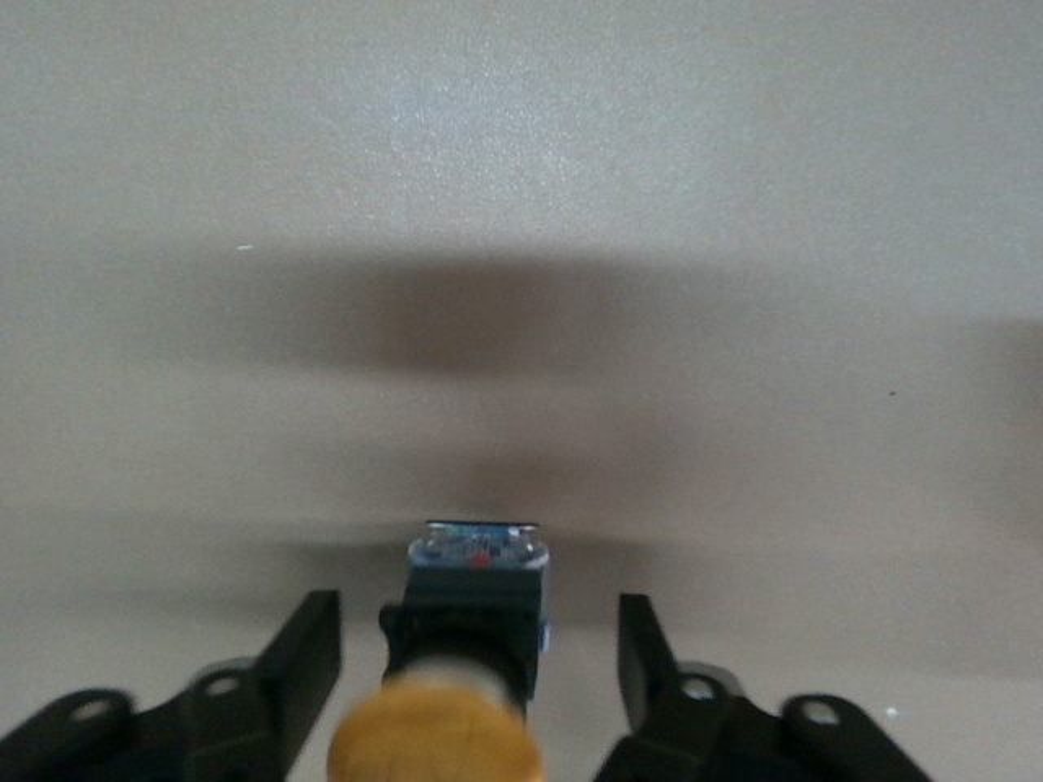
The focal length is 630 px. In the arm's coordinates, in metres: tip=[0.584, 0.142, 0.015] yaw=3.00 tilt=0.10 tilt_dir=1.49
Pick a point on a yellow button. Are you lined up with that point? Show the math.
Yellow button: pixel (434, 737)
Where the gripper would land: (487, 583)
Offset right in the picture ≈ -0.004 m
Offset up in the picture ≈ 0.020 m (measured in the arm's xy plane; from this camera angle, the point appears below the landing spot)
Picture right, in the arm's axes = (cos(yaw), sin(yaw)) = (cos(3.00), sin(3.00)) = (-0.990, 0.141)
Picture up, in the arm's axes = (-sin(yaw), cos(yaw)) = (-0.141, -0.990)
Move = offset right × picture right + offset up × picture up = -0.004 × (-0.990, 0.141) + 0.020 × (-0.141, -0.990) = (0.001, -0.020) m
New position = tip + move = (0.584, 0.142) + (0.001, -0.020) = (0.585, 0.122) m
Distance to move = √(0.001² + (-0.020)²) = 0.02002 m
Lined up (within 0.02 m)? 0.02002 ≥ 0.02, so no
